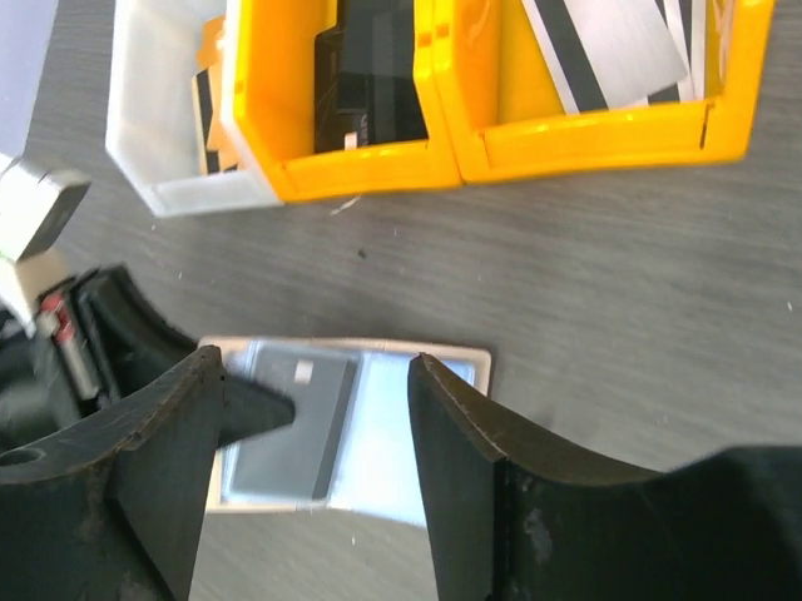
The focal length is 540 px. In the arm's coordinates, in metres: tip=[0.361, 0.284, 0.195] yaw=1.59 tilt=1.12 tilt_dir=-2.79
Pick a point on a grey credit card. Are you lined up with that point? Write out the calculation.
Grey credit card: pixel (287, 460)
Going straight down, the gripper lands at: (501, 371)
Error right in the image ~ -0.101 m
Error up in the image ~ -0.050 m
Image right, in the arm's axes = (cos(yaw), sin(yaw)) = (cos(1.59), sin(1.59)) = (-0.019, 1.000)
Image up, in the arm's axes = (-sin(yaw), cos(yaw)) = (-1.000, -0.019)
Move = error right * image right + error up * image up = -0.101 * (-0.019, 1.000) + (-0.050) * (-1.000, -0.019) = (0.052, -0.100) m
Goal = tip + move = (0.361, 0.284) + (0.052, -0.100) = (0.413, 0.184) m
Distance to move = sqrt(0.052**2 + (-0.100)**2) = 0.113 m
Lined up (within 0.02 m)? 0.113 >= 0.02, so no
